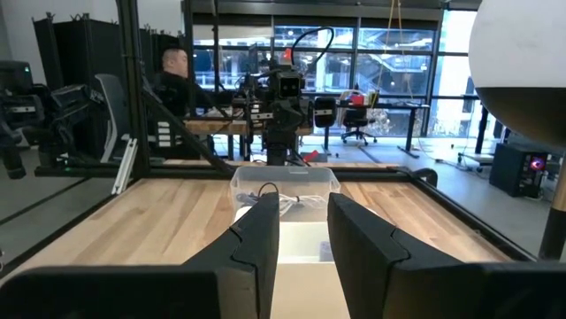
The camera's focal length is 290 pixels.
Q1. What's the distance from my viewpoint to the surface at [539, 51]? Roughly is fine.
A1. 21 centimeters

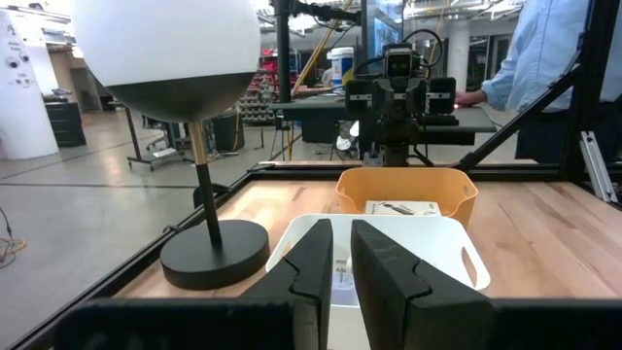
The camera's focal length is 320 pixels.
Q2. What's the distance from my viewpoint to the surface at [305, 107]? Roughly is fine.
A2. 129 centimeters

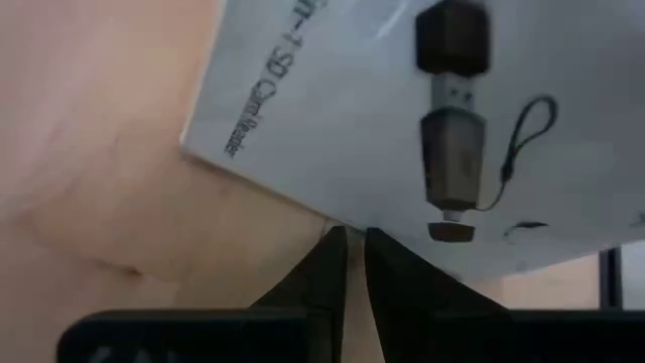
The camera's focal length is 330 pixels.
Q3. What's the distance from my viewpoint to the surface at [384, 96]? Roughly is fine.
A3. 7 centimeters

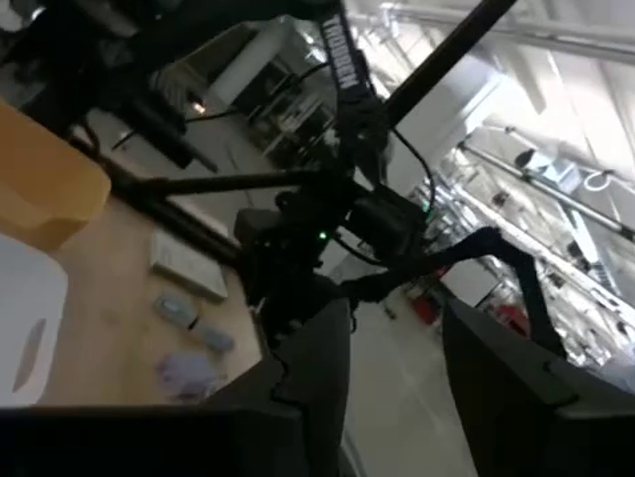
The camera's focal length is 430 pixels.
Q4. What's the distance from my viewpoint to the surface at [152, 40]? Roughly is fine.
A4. 57 centimeters

